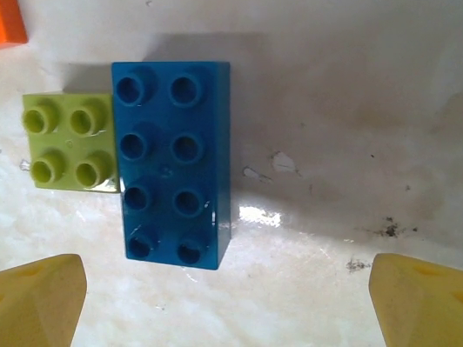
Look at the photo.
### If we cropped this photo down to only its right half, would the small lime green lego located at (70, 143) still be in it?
No.

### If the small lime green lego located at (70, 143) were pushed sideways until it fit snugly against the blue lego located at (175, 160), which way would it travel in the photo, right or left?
Right.

